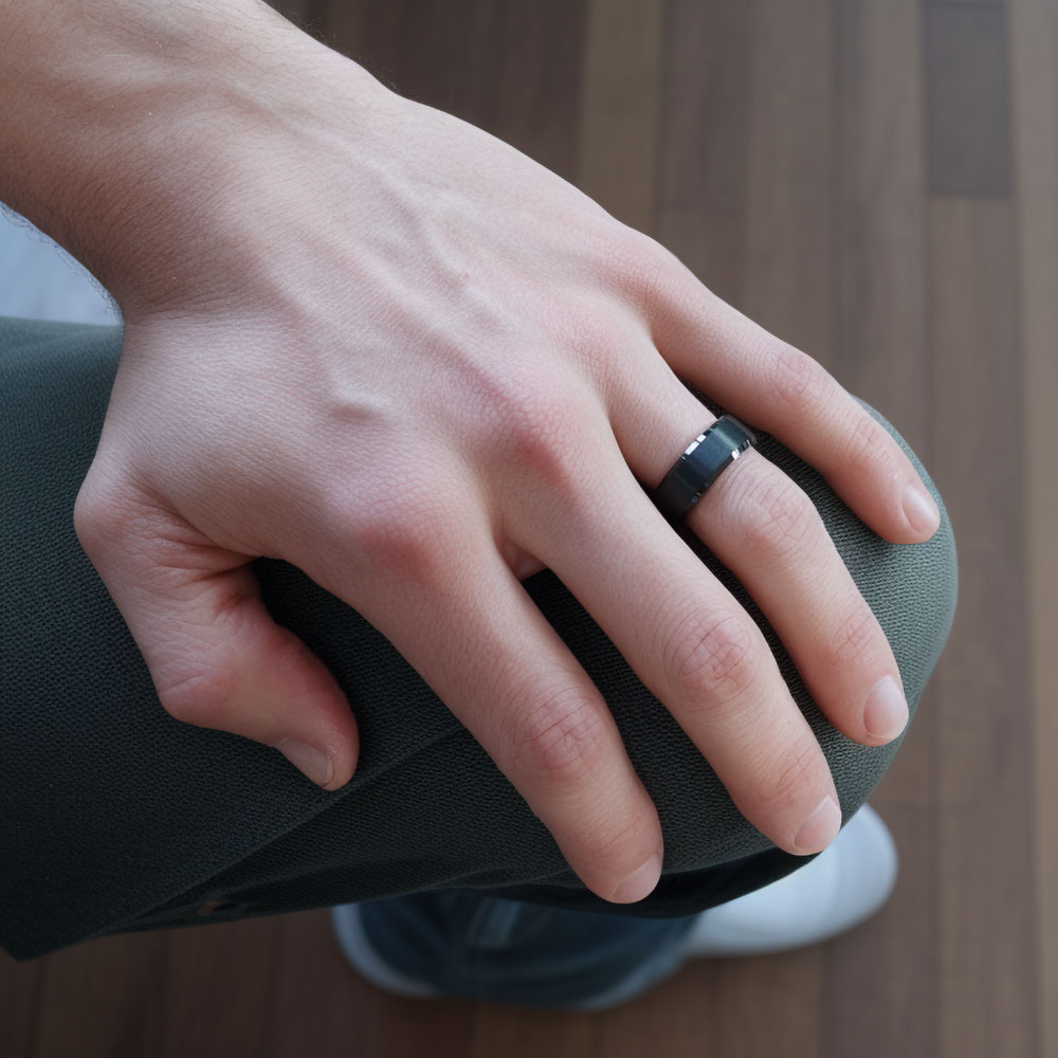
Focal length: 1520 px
1. Given 100 centimetres, is the shoe near (805, 897) nearer the camera than that? Answer yes or no.
yes
2. Calculate the distance from pixel (910, 576) to the shoe near (805, 897). Report lengths in centimetres.
37.9 centimetres
3. Guess how far pixel (729, 477) is from the lens. Report lengths in centimetres.
49.1 centimetres
4. Tell me the distance from the viewpoint to pixel (685, 357). Report lengths in centimetres.
52.0 centimetres
5. Give the depth of pixel (910, 576) relative to the camera. Report lengths in centimetres.
51.8 centimetres
6. What's the depth of pixel (278, 609) in this frame? Report lengths in centimetres.
51.1 centimetres
7. Can you measure pixel (685, 357) to pixel (729, 477)? Report lengths in centimetres.
5.2 centimetres
